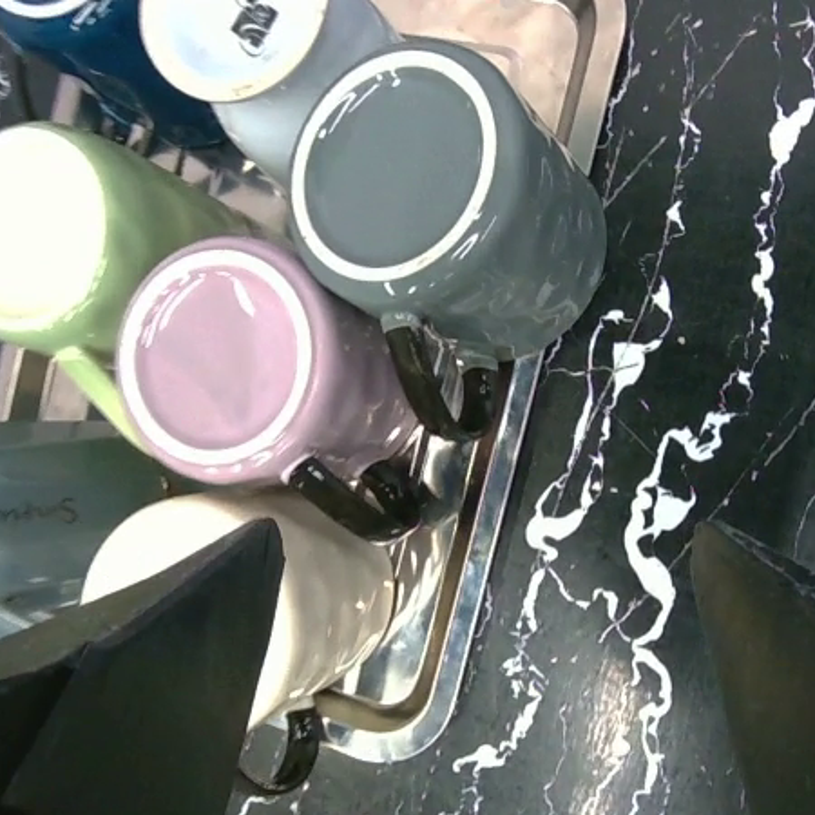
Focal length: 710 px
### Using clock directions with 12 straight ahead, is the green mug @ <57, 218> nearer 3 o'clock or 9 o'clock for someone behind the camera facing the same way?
9 o'clock

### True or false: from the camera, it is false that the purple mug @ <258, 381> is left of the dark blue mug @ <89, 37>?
true

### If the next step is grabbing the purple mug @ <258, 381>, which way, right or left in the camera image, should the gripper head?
left

